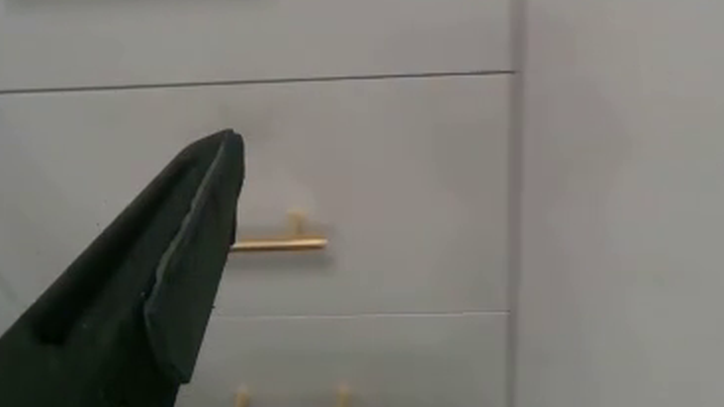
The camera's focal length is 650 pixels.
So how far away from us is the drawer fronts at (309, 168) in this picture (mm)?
428
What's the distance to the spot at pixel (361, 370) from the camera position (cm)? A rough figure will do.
58
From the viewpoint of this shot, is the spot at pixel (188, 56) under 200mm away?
no
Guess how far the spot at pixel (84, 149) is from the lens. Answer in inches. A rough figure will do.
17
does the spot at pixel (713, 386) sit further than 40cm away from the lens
yes
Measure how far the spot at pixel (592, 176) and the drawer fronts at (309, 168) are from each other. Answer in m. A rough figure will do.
0.18
